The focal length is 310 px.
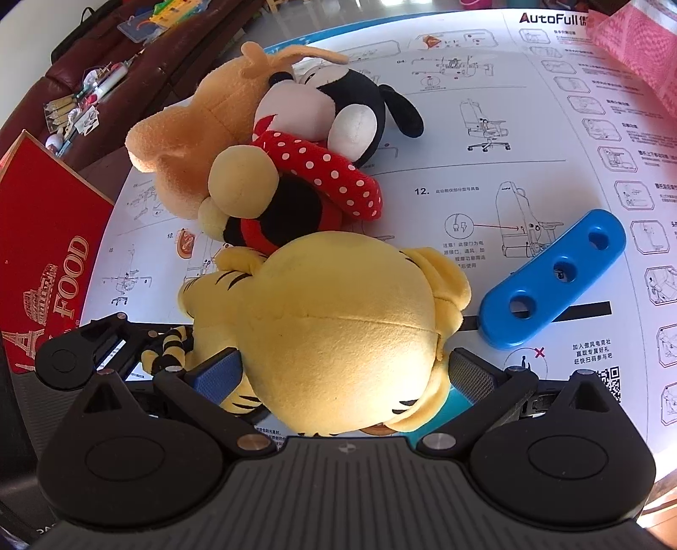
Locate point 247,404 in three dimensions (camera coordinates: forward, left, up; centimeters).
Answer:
(17.0, 6.0, -7.6)

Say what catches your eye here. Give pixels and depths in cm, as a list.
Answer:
- blue three-hole block (554, 280): 16.6 cm
- printed instruction sheet (508, 126): 23.9 cm
- polka-dot mouse plush (313, 161): 17.0 cm
- yellow tiger plush (339, 334): 11.3 cm
- tan bear plush (199, 126): 21.6 cm

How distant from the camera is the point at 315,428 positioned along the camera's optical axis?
11.5 centimetres

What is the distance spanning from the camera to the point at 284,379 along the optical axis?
115 mm

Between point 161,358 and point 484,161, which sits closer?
point 161,358

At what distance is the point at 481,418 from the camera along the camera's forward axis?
0.07 meters

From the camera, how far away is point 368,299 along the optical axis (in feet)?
0.38

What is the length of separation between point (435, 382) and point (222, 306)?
12.7cm

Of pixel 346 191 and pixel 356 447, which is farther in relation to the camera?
pixel 346 191

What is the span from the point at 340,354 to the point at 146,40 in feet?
7.56

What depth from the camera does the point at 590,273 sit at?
0.16m

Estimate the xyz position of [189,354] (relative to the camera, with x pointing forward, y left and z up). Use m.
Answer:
(0.182, 0.103, -0.051)

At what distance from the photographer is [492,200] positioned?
217 millimetres

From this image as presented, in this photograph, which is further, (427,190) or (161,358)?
(427,190)

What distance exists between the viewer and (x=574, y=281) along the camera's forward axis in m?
0.16

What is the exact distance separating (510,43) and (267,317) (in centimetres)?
42.8

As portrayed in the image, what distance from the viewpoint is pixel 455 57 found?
0.30 meters

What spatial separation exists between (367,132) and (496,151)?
0.436 ft
